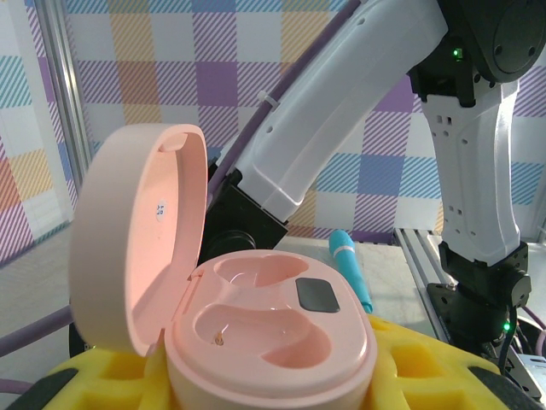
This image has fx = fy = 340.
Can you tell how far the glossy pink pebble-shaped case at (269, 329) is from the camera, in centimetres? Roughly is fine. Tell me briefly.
The glossy pink pebble-shaped case at (269, 329) has a depth from the camera of 6 centimetres.
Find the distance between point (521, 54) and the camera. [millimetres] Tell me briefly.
Relative to the camera, point (521, 54) sits at a depth of 236 millimetres.
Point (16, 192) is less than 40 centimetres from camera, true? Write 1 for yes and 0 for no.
0
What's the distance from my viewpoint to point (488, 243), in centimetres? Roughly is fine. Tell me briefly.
The estimated depth of point (488, 243) from the camera is 35 centimetres.
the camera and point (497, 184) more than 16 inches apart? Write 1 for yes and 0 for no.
0
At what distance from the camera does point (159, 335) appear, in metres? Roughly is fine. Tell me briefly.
Point (159, 335) has a depth from the camera of 0.07 metres.
